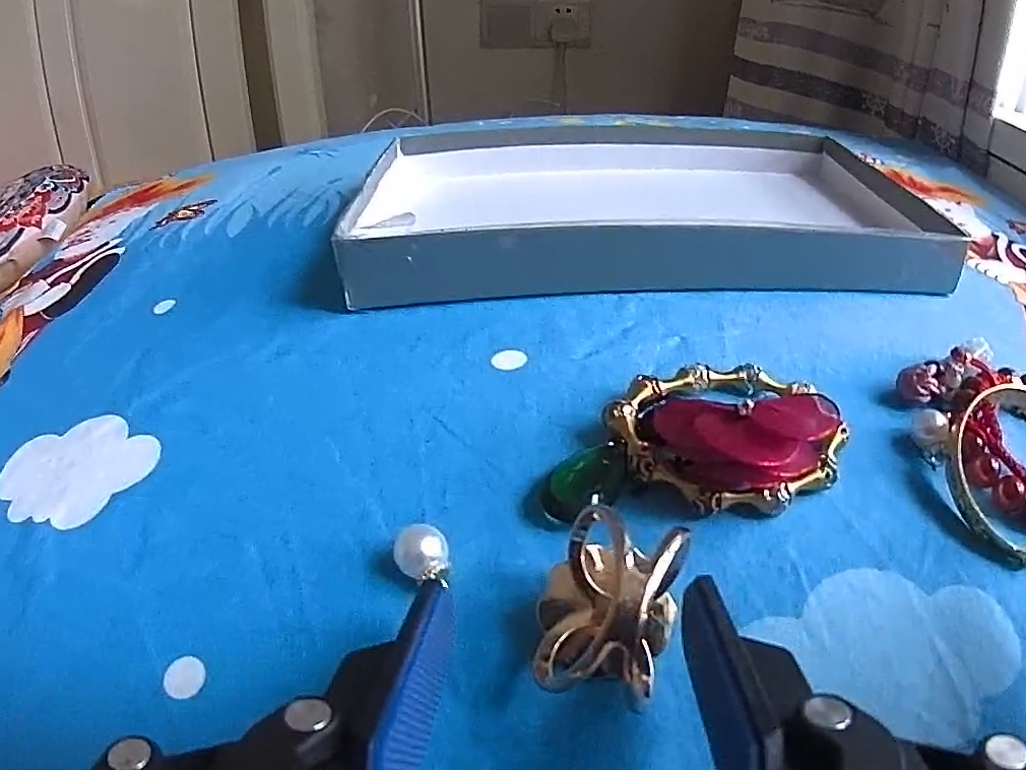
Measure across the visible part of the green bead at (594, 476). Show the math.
Physical size ≈ 2.7 cm
Edge pixels: (541, 504), (625, 461)
Size in pixels = √((625 − 541)² + (504 − 461)²) = 94 px
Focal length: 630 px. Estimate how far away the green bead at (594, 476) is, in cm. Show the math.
Distance = focal length × physical size ÷ size in pixels = 630 × 2.7 ÷ 94 = 18.1 cm
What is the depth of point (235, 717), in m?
0.121
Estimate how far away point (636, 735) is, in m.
0.123
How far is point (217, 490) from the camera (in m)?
0.174
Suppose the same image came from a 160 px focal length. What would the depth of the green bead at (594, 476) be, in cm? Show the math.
Distance = focal length × physical size ÷ size in pixels = 160 × 2.7 ÷ 94 = 4.6 cm
